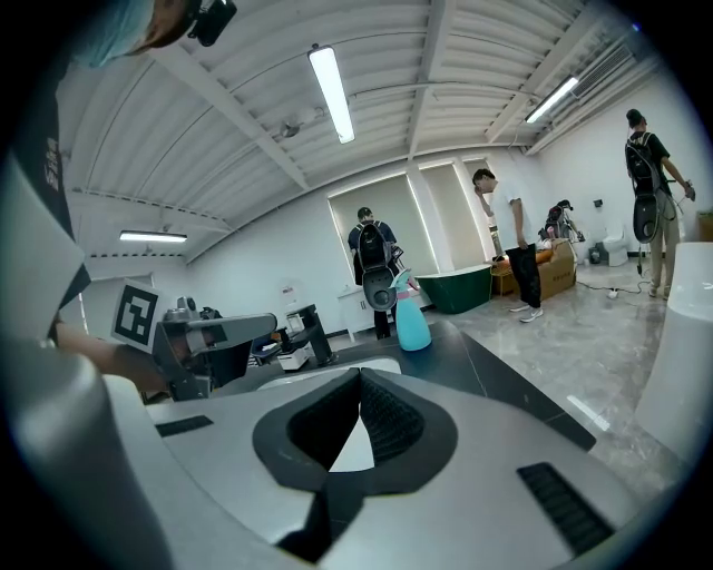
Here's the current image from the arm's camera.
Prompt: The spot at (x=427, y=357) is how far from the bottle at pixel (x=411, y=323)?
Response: I get 0.09 metres.

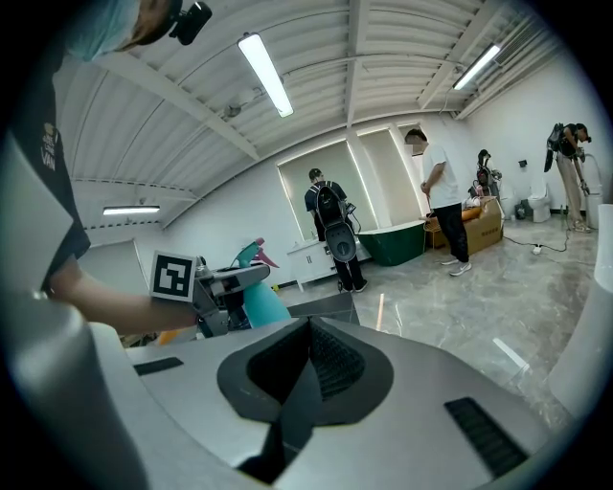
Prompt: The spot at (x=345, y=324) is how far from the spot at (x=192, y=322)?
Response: I get 0.24 metres.

